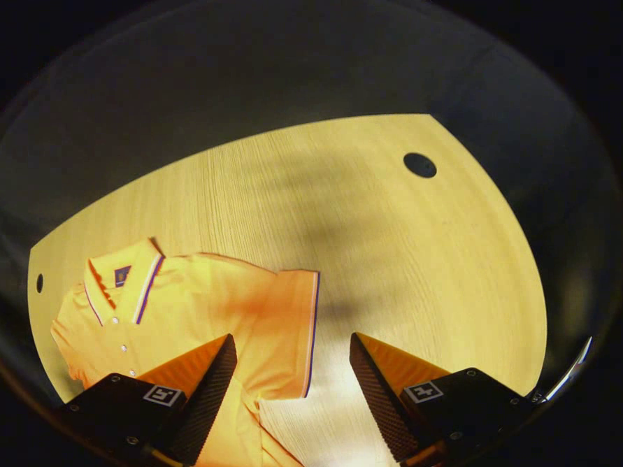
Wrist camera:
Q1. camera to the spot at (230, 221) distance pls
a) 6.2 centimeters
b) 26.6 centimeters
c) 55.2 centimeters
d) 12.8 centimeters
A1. b) 26.6 centimeters

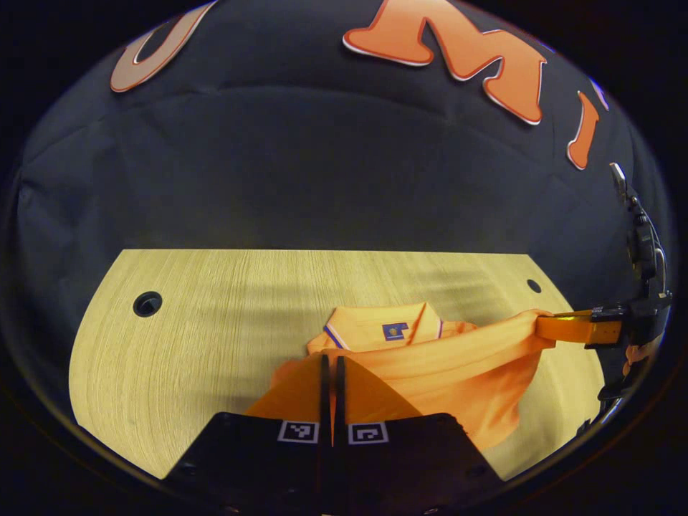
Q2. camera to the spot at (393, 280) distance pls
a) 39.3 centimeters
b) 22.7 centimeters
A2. a) 39.3 centimeters

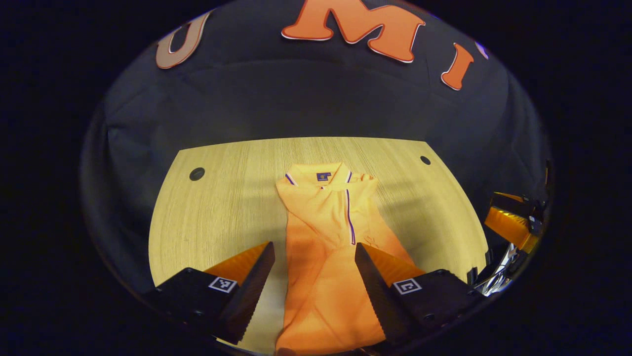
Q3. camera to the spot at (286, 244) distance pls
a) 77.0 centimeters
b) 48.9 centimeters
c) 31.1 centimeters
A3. c) 31.1 centimeters

